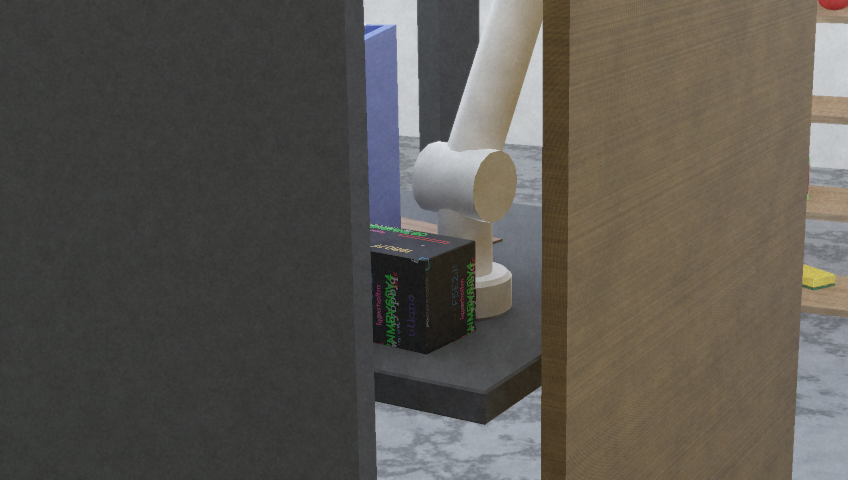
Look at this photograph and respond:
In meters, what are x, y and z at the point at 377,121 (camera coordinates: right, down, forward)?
(-0.044, -0.113, 1.370)

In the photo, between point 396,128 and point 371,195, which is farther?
point 396,128

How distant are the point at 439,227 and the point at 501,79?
5.39 inches

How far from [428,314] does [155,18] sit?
0.350 meters

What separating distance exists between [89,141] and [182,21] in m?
0.122

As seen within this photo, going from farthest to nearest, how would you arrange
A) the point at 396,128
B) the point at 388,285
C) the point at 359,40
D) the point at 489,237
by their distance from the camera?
the point at 396,128, the point at 489,237, the point at 388,285, the point at 359,40

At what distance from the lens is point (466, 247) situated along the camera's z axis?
3.835 ft

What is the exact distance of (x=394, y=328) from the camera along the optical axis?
1158 mm

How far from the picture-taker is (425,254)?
1.140 metres

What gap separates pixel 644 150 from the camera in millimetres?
1082

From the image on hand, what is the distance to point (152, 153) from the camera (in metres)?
0.937

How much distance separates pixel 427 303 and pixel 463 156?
14.2cm

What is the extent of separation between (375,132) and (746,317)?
391mm

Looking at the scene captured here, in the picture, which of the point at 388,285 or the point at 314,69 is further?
the point at 388,285

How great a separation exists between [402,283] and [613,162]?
20.8 cm

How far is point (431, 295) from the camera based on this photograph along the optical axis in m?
1.137

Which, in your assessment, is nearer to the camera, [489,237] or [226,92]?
[226,92]

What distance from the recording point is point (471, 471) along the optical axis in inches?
97.43

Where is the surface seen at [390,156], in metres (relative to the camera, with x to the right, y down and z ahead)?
(-0.033, -0.083, 1.426)

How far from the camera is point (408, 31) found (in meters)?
5.314

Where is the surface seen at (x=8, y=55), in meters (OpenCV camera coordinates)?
(-0.286, -0.127, 0.986)

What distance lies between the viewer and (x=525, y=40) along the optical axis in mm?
1226

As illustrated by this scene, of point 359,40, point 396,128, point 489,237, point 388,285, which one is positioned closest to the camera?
point 359,40
